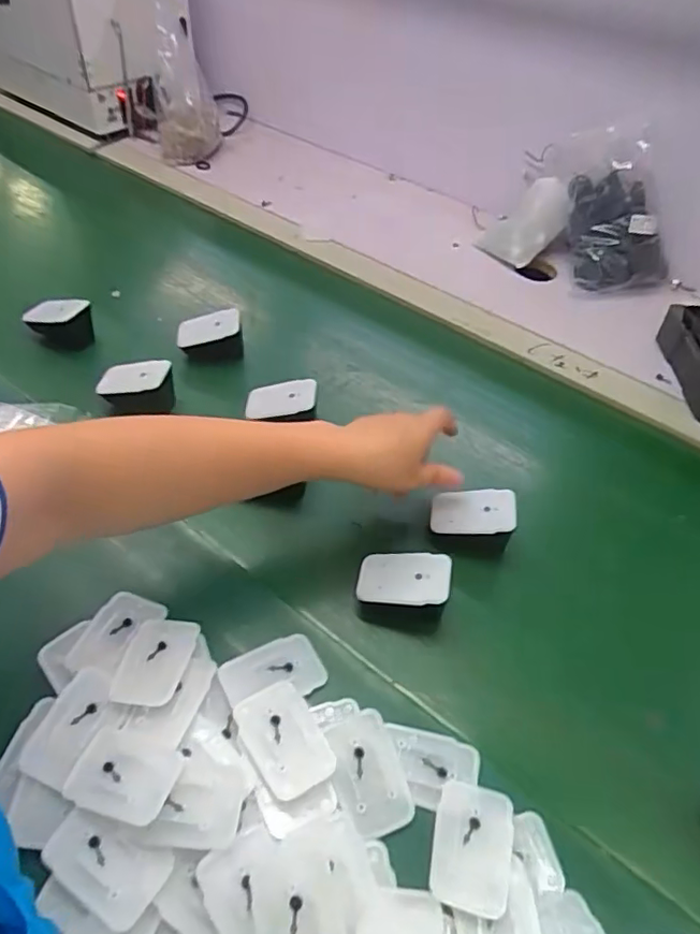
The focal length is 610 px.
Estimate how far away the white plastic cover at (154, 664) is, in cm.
41.9
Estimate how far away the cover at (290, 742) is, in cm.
39.0
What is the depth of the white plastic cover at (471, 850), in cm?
36.0
